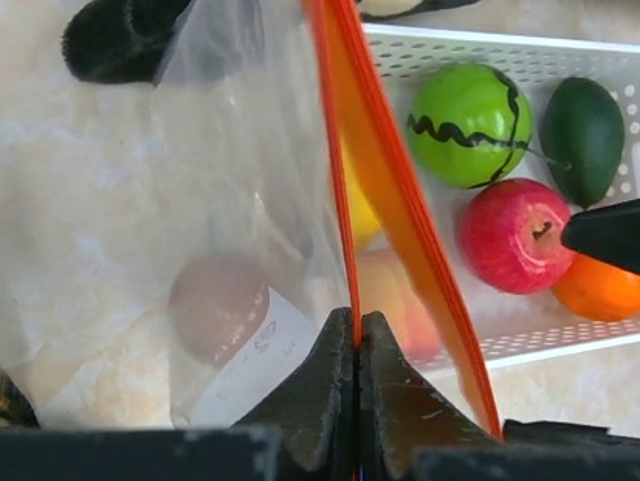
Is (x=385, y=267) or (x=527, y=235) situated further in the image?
(x=527, y=235)

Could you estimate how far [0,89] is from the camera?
362mm

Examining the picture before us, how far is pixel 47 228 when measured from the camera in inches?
14.26

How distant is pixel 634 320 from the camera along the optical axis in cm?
44.1

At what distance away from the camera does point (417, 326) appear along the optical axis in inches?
13.77

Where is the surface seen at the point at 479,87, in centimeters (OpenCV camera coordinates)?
(10.1, -9.7, 37.9)

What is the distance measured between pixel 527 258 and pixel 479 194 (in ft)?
0.183

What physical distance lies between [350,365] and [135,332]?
291mm

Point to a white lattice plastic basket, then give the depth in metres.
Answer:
(519,45), 0.393 metres

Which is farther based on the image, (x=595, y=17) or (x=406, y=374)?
(x=595, y=17)

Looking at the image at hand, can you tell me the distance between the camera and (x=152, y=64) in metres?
0.352

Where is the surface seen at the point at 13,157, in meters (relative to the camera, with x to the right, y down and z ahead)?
(-0.177, -0.048, 0.360)

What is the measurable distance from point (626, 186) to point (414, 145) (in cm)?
19.0

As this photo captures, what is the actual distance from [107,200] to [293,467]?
35.9 centimetres

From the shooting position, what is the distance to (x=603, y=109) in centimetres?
44.2

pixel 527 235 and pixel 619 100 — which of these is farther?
pixel 619 100

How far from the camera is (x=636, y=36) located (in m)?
0.540

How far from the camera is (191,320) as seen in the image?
0.376 meters
